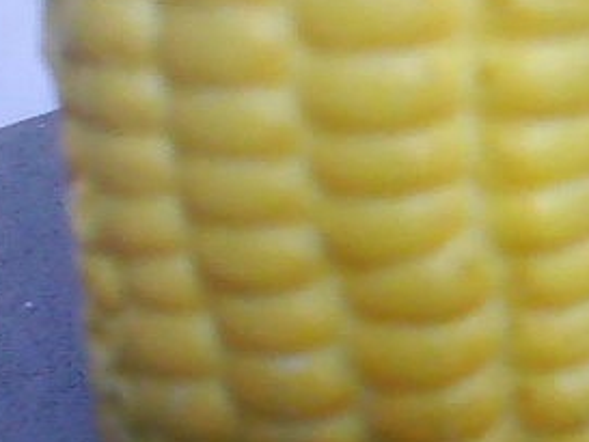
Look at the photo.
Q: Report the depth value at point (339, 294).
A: 6.7 cm
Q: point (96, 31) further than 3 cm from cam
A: yes
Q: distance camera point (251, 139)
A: 6.5 cm
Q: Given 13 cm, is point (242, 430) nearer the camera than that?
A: yes
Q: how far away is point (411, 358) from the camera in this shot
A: 6.7 cm
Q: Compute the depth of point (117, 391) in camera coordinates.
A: 7.7 cm
